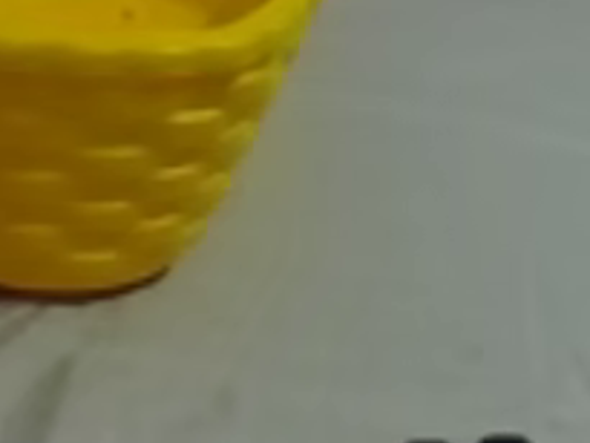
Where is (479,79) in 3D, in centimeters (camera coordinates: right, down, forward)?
(8.9, -7.0, 53.7)

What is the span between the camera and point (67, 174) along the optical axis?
0.337 meters

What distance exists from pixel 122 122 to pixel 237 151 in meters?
0.054

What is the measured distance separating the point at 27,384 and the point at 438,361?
0.470 feet

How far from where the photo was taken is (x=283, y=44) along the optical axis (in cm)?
34.3

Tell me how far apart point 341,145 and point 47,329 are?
0.162 metres

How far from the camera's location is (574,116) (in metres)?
0.527

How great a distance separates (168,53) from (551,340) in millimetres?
188

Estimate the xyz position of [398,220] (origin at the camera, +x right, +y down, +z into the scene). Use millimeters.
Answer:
(42, -1, 447)

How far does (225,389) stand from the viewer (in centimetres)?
36.5

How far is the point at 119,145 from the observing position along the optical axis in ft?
1.088

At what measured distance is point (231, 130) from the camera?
0.351 metres

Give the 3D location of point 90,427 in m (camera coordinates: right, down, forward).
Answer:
(-0.065, 0.064, 0.344)

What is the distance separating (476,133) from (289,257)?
0.129 m

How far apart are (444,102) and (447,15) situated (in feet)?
0.264

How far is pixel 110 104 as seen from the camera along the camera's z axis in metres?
0.318

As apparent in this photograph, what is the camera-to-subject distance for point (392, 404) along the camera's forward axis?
372 millimetres

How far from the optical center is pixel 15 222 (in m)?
0.353
